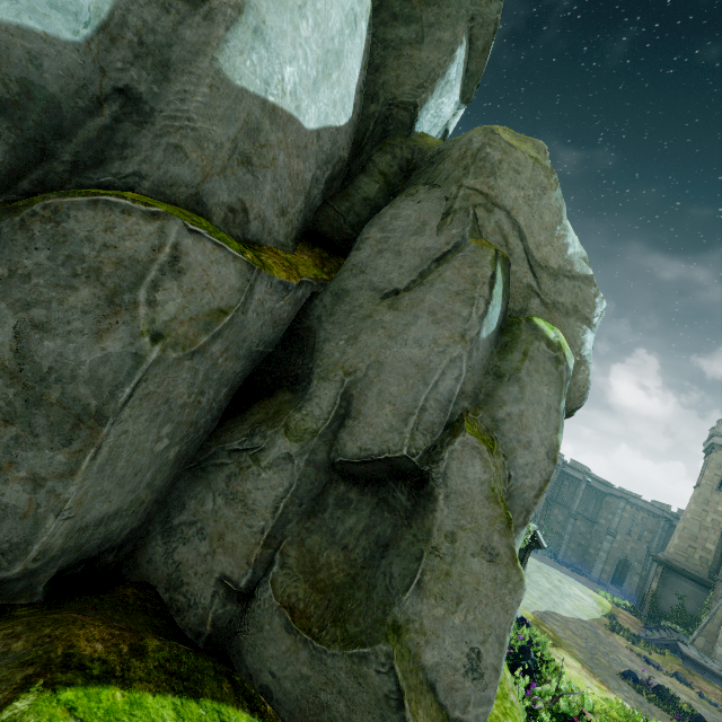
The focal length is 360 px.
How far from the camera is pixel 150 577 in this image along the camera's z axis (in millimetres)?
3924

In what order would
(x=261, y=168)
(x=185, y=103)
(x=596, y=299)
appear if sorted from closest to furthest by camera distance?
(x=185, y=103), (x=261, y=168), (x=596, y=299)

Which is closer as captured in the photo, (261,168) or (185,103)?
(185,103)

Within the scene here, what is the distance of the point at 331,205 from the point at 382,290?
244 cm

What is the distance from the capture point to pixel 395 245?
17.4 ft

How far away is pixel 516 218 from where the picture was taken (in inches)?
203

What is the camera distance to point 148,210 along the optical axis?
3191mm

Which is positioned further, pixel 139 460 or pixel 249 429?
pixel 249 429

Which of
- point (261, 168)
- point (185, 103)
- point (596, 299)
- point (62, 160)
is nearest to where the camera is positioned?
point (62, 160)

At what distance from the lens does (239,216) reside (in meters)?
4.52

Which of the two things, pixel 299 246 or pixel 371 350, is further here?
pixel 299 246

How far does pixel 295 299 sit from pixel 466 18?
6.79 metres

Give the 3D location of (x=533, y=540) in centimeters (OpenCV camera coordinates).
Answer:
(601, 628, 1260)

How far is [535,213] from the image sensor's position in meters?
5.28

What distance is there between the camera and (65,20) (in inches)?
114

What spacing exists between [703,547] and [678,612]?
4.92m

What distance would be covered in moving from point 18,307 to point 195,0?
3.29m

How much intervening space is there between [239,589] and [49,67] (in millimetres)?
4891

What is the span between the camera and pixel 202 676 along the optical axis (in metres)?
2.27

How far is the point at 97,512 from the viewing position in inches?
128

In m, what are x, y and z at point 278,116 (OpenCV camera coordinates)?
(-1.04, -3.06, 4.52)

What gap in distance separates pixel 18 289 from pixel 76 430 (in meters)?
1.21

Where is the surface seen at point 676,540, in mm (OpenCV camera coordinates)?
(23801, 13582, 27250)
